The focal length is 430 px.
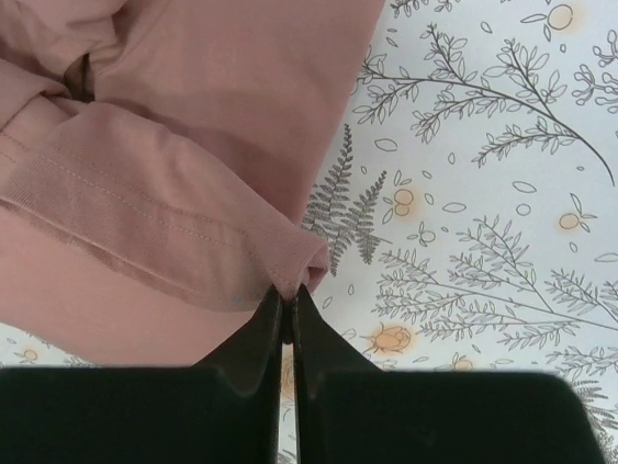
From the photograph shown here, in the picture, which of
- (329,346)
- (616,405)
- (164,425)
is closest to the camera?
(164,425)

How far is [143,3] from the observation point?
0.562 ft

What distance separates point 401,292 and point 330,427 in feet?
0.66

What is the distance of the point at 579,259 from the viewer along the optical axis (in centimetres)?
21.4

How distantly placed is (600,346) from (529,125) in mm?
131

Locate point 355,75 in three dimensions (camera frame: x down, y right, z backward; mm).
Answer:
(-67, 19, -185)

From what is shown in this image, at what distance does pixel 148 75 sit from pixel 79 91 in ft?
0.11

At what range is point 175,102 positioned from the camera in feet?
0.62

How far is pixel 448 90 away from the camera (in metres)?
0.19

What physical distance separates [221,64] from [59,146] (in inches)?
2.96

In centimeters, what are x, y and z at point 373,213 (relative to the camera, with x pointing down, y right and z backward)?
(-0.9, 3.1, -21.2)

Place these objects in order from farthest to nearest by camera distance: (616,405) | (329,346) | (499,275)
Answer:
1. (616,405)
2. (499,275)
3. (329,346)

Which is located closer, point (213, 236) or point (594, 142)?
point (213, 236)

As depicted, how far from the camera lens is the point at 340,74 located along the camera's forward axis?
18.5 cm

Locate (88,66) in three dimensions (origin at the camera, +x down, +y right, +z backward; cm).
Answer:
(-7.2, -9.6, -18.2)

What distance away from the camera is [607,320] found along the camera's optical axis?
0.23 m

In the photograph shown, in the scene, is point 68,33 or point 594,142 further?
point 594,142

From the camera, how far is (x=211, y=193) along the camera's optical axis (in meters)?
0.15

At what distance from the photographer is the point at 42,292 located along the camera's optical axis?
8.43 inches

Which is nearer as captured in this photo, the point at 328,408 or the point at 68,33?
the point at 328,408

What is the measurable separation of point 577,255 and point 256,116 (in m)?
0.17

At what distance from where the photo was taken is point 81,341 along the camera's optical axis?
0.23 m

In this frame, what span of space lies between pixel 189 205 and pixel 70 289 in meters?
0.11
